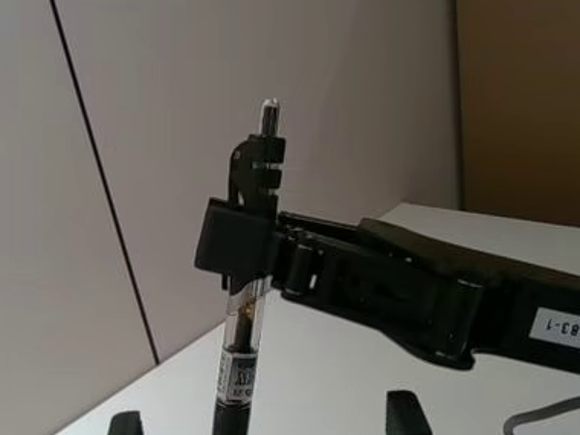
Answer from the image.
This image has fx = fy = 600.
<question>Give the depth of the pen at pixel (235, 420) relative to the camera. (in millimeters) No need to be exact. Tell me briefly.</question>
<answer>The pen at pixel (235, 420) sits about 183 mm away.</answer>
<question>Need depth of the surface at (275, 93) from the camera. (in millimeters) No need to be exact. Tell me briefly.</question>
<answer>Its depth is about 621 mm.</answer>
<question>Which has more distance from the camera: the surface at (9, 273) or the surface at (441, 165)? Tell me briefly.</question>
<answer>The surface at (441, 165), I'd say.</answer>
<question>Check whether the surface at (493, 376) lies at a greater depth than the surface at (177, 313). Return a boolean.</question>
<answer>False</answer>
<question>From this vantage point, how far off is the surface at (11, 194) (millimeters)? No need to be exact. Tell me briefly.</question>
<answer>Maybe 437 mm.</answer>
